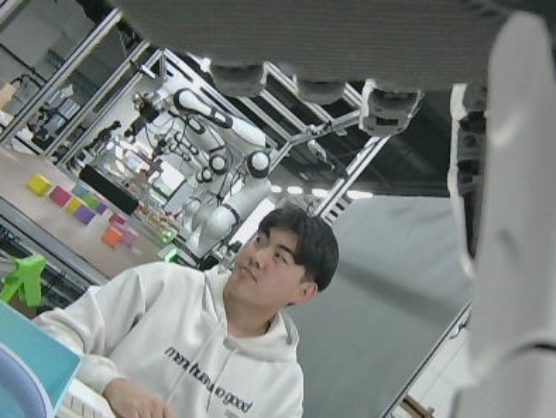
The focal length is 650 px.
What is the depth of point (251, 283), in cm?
139.9
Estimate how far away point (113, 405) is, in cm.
110.2
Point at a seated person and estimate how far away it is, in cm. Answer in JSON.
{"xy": [215, 381], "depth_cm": 137.1}
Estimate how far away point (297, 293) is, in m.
1.440
